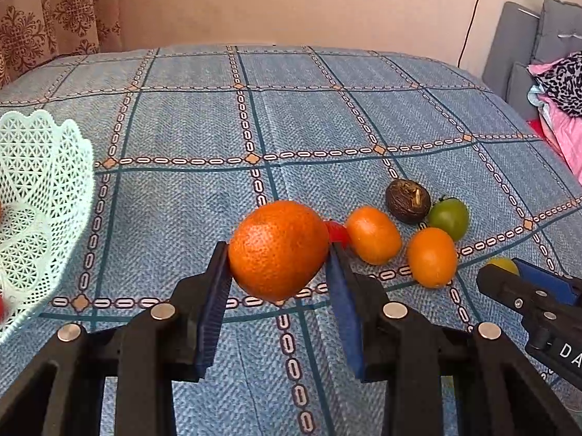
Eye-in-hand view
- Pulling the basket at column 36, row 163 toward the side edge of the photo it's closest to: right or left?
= left
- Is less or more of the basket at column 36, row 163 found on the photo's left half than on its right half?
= more
